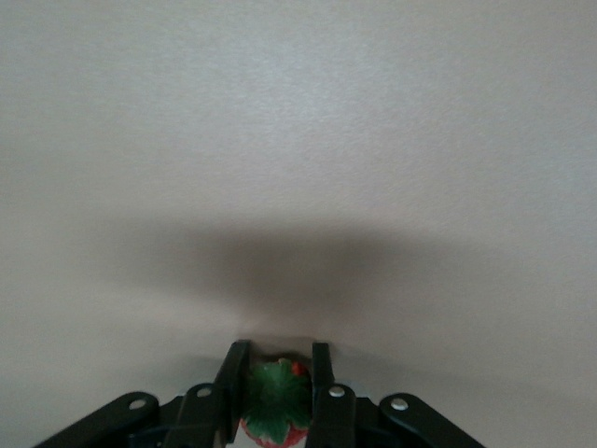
Q1. what is distance of the point at (545, 127) to the camera
A1. approx. 142mm

Q2. Quick check: how far is the point at (148, 74) from the strawberry @ (274, 402)?
A2. approx. 133mm

Q3. The point at (545, 127) and the point at (234, 242): distance?
A3. approx. 132mm

Q4. How far does the strawberry @ (274, 402) lie from the point of view of this shot?
A4. approx. 134mm

Q5. Quick one: depth of the point at (530, 154)?
A5. approx. 144mm

Q6. Is the gap between the camera and the point at (234, 242) smaller than 100mm? Write 1 for yes and 0 for no.
A6. 0

Q7. camera to the point at (148, 74) distance pls
A7. approx. 138mm

Q8. Distance from the point at (236, 206) to the point at (530, 154)?
A8. approx. 120mm

